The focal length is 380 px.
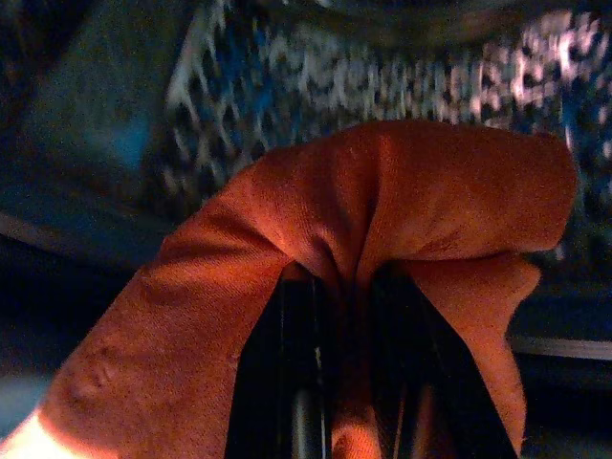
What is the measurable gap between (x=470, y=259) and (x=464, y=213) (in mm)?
13

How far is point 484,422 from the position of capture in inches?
2.39

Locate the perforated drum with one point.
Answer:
[402, 66]

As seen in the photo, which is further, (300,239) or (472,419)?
(300,239)

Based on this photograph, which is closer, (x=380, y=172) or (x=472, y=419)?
(x=472, y=419)

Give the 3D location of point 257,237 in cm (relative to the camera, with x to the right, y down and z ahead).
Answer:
(-1.2, 0.2, 9.5)

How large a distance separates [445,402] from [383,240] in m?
0.035

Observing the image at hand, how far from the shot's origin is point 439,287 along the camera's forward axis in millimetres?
90

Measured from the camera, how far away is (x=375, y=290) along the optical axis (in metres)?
0.084

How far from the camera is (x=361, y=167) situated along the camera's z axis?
8.7 cm

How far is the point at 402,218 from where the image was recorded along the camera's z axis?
0.085 m

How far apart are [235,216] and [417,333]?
2.07 inches

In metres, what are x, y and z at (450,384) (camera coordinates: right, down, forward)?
(0.026, 0.028, 0.066)

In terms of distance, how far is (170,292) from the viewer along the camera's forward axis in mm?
102

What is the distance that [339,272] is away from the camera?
8.6cm

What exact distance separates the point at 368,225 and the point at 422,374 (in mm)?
34

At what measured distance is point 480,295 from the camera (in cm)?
9.1

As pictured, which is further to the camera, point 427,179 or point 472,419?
point 427,179
